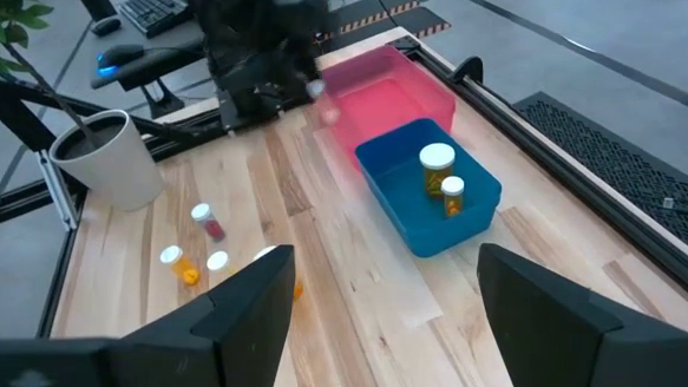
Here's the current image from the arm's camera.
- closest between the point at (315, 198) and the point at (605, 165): the point at (315, 198)
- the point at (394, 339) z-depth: 0.42 metres
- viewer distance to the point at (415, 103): 0.72 metres
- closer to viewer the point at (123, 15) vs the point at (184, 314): the point at (184, 314)
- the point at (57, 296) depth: 0.59 metres
